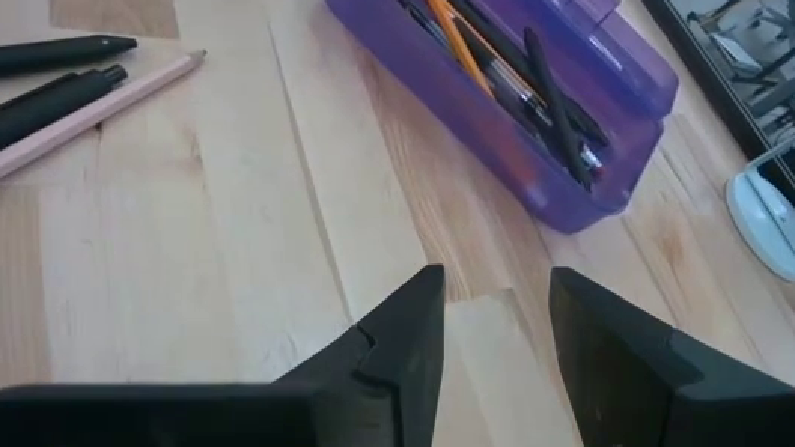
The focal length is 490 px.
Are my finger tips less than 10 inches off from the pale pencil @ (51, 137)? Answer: Yes
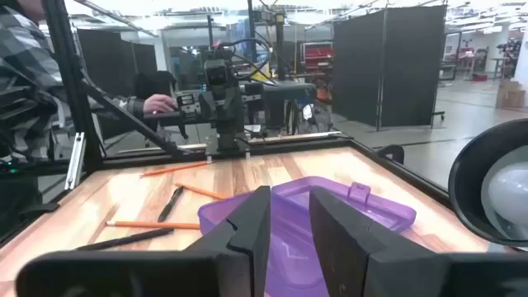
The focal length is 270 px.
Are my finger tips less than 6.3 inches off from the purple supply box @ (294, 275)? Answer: No
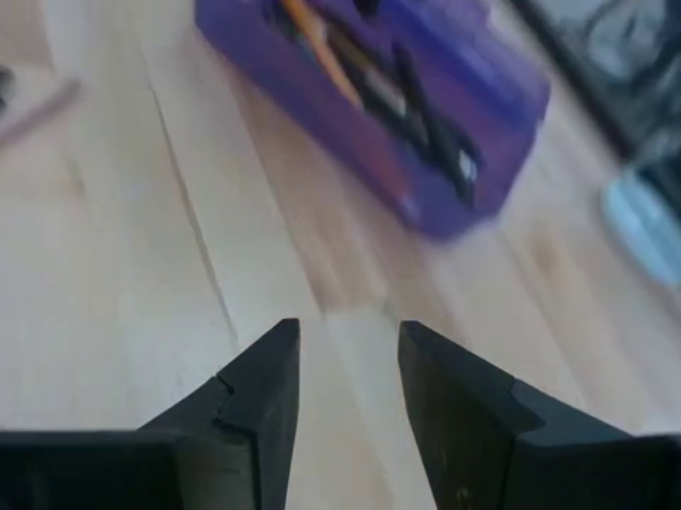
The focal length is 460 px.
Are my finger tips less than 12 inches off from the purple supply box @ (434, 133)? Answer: Yes
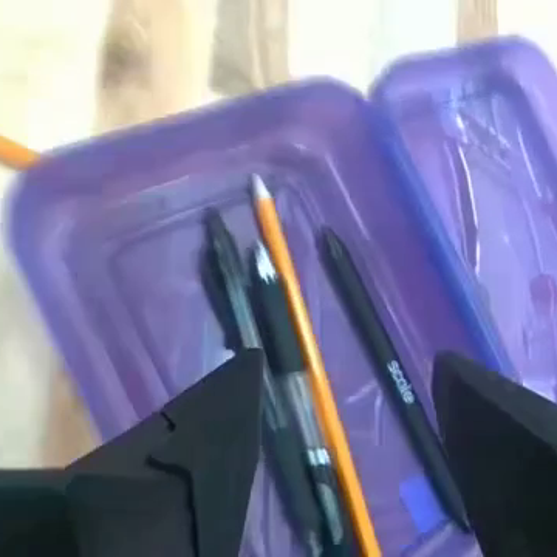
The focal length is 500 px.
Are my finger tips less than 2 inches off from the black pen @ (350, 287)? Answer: No
